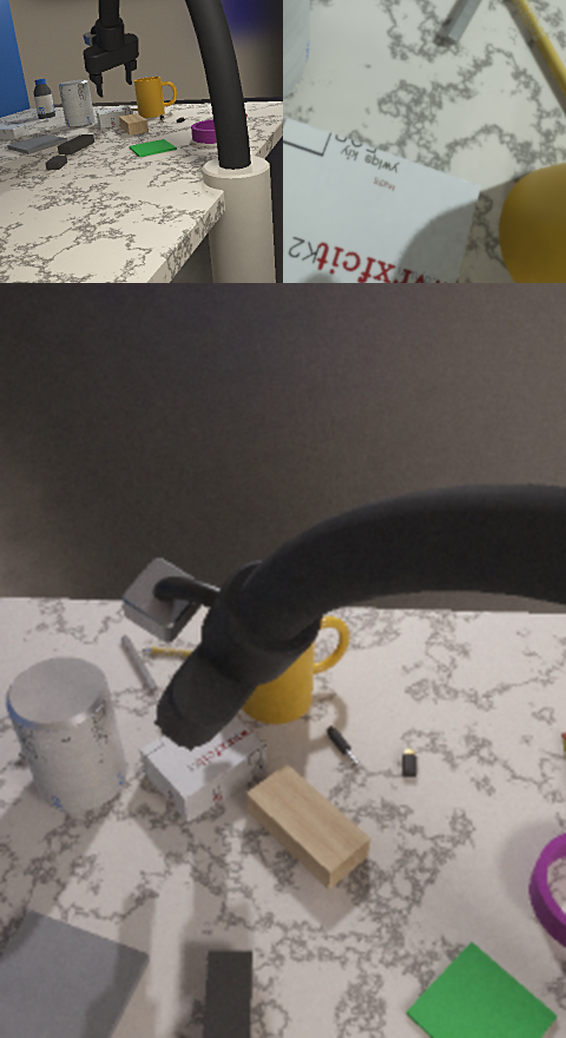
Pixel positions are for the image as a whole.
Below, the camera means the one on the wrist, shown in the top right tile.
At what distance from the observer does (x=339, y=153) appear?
0.526 feet

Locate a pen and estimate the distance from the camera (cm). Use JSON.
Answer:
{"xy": [552, 59], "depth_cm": 22.6}

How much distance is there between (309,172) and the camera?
0.512 feet

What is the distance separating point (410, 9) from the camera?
21.7 centimetres

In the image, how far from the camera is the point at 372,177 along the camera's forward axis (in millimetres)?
162

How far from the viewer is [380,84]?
205mm

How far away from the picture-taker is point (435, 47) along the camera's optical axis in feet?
0.710

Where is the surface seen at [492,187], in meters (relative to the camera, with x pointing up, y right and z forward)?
(-0.022, 0.033, 0.210)

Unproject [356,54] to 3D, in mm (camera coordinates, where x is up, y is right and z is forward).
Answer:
(43, -34, 204)

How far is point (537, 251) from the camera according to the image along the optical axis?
0.174 m

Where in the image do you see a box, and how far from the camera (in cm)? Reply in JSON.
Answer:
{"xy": [366, 239], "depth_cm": 15.7}

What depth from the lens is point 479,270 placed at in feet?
0.660
